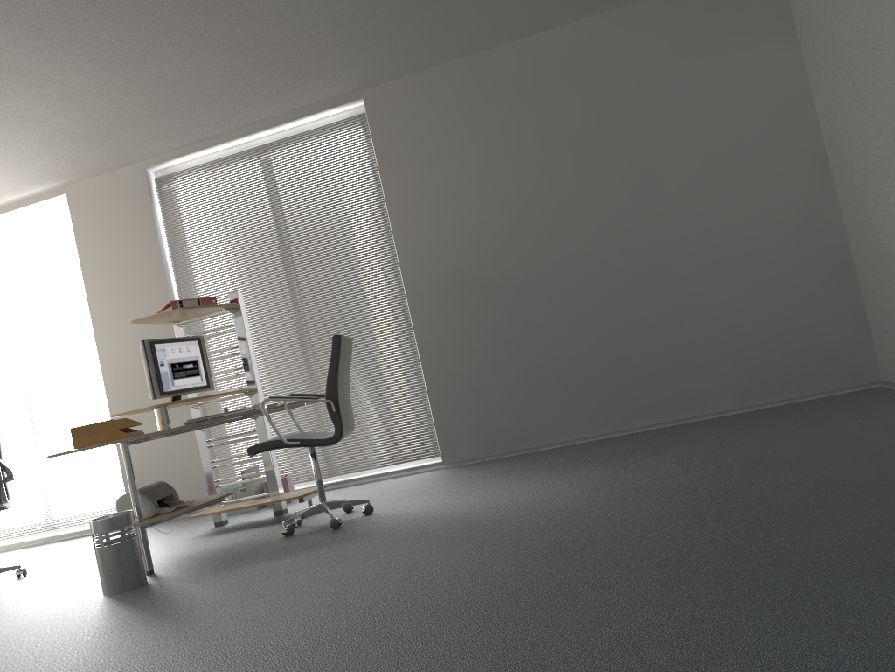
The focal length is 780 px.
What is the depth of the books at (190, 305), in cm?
522.6
